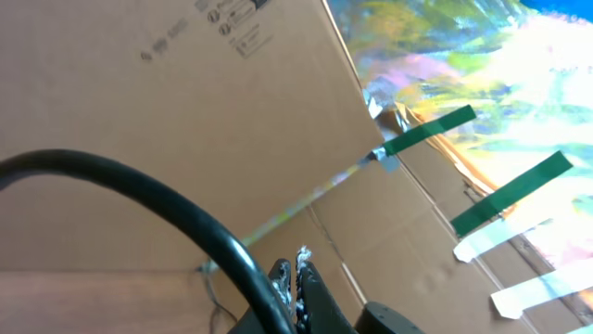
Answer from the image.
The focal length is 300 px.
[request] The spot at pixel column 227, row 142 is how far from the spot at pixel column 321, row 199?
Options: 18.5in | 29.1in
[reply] 18.5in
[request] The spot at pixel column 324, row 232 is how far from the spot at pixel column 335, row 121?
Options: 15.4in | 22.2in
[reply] 15.4in
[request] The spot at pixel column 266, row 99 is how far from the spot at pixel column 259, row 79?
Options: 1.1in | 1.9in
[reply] 1.9in
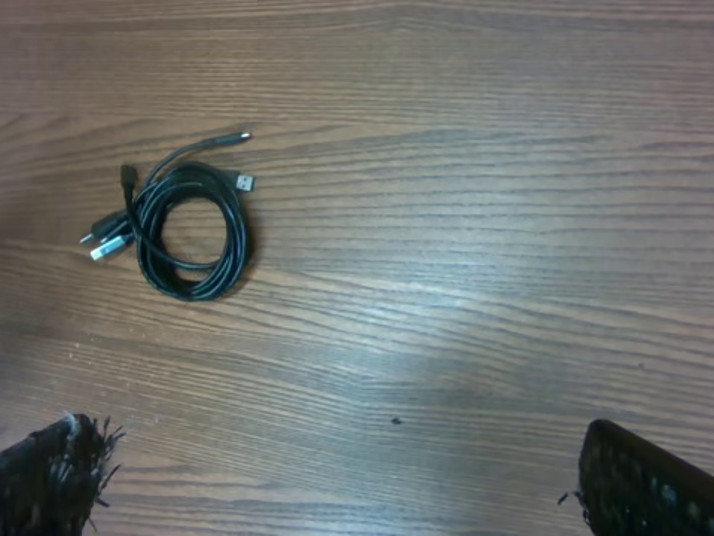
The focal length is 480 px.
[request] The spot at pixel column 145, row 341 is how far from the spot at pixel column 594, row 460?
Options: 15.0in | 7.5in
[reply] 15.0in
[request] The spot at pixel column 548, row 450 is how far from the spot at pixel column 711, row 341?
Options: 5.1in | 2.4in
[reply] 5.1in
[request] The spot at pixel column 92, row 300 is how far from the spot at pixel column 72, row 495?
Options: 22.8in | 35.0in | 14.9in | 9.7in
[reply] 14.9in
